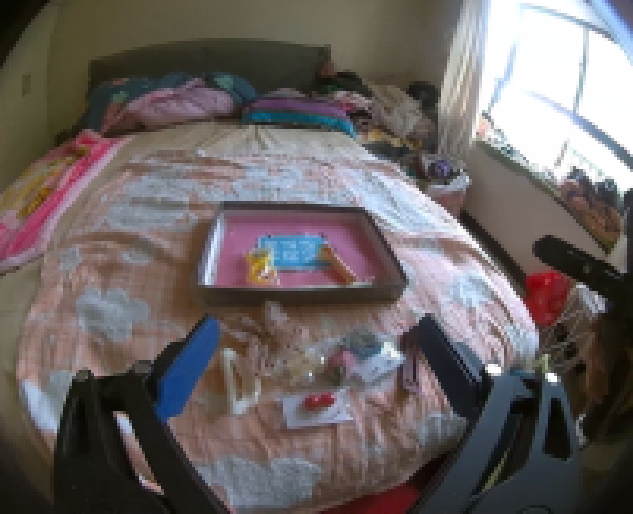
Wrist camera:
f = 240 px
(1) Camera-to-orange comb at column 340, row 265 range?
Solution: 15.3 inches.
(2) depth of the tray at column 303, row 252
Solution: 16.6 inches.
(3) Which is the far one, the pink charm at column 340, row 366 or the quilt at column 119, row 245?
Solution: The quilt.
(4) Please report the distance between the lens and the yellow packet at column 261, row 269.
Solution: 14.3 inches.
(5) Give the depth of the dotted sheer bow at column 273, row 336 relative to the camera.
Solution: 10.5 inches.
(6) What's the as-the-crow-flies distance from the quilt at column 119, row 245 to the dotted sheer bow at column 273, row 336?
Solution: 13.2 inches.
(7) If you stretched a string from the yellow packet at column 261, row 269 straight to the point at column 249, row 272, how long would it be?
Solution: 0.9 inches.
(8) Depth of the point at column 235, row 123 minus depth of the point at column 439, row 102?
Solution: -14.8 inches.
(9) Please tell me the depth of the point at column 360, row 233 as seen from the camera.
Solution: 19.7 inches.
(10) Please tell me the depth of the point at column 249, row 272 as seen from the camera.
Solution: 13.6 inches.
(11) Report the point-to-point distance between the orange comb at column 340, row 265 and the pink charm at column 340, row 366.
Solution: 6.8 inches.
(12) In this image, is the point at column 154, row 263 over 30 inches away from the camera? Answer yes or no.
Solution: No.
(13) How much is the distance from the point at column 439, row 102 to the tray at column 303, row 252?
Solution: 74.6 inches.
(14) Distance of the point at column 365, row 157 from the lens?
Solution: 37.6 inches.
